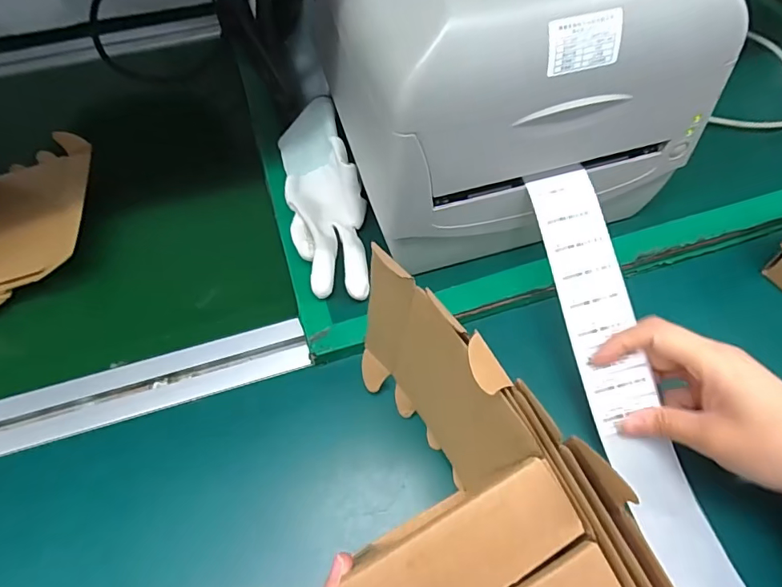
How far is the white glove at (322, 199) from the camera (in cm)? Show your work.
Edge pixels: (321, 97), (354, 300)
Actual size ≈ 15.7 cm
Size in the image = √((354 - 321)² + (300 - 97)²) = 206 px
Focal length ≈ 480 px
Distance = focal length × actual size / size in the image = 480 × 15.7 / 206 = 36.6 cm
